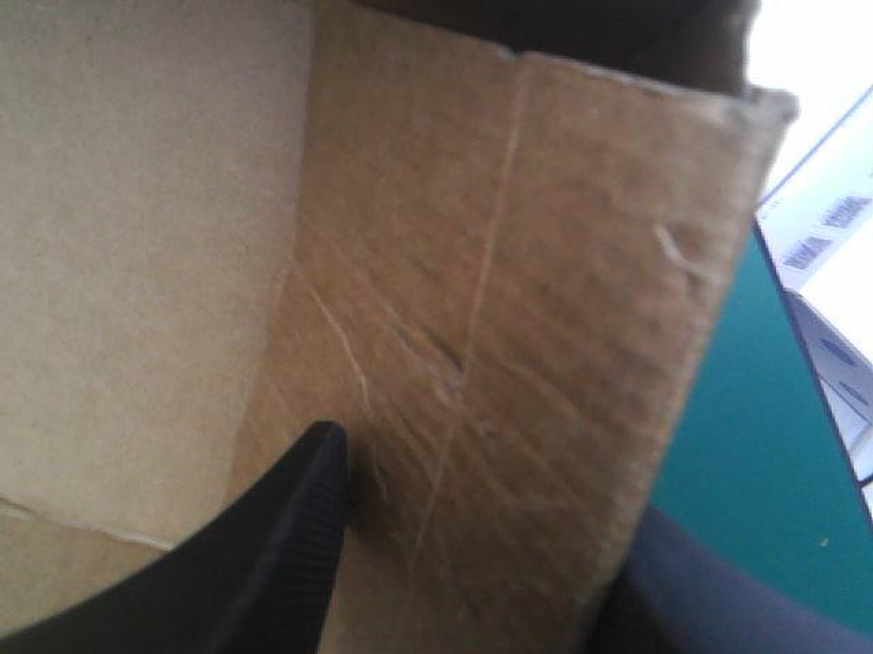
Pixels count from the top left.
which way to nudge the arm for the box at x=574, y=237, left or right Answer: right
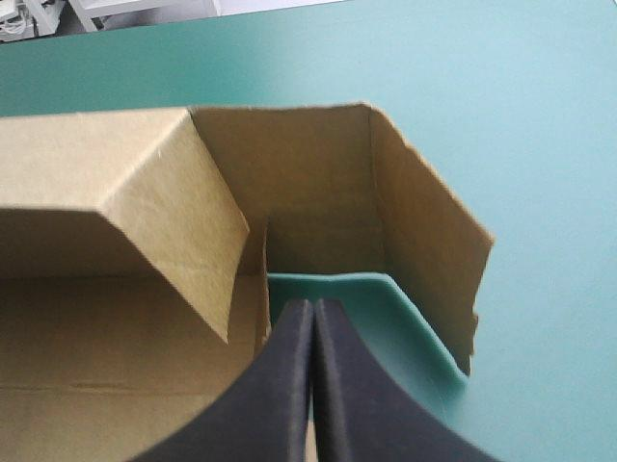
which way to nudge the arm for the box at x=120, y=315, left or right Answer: left
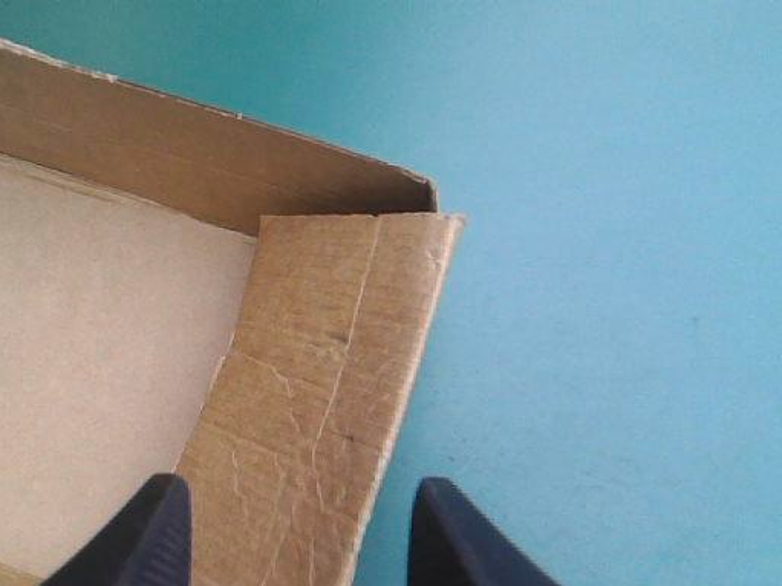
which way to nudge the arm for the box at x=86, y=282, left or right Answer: left
